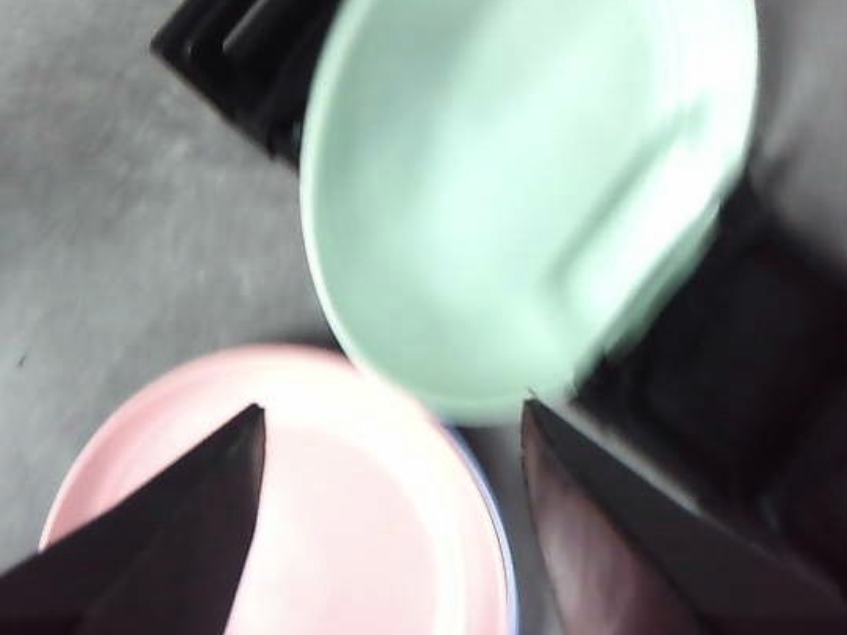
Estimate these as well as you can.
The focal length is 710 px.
Relative to my fingertips, how far to the side is the black rack @ [260, 13]? Report lengths in meters.
Left by 0.057 metres
Relative to my fingertips, how far to the side is the green plate @ [535, 148]? Report lengths in meters.
Right by 0.055 metres
Need the vertical delta between the gripper's pointing axis and the green plate @ [535, 148] in gripper coordinates. Report lengths in meters.
Up by 0.013 metres
How far is the black rack @ [260, 13] displaced vertically from the end effector's aim, in the end effector frame? Report lengths in meters.
Up by 0.059 metres
How far forward must the end effector still travel before its fingertips come level with the green plate @ [535, 148]? Report lengths in meters.
Roughly 0.161 metres
How far ahead of the fingertips, along the gripper's axis, is the black rack @ [260, 13]? Report lengths in meters.
Roughly 0.226 metres
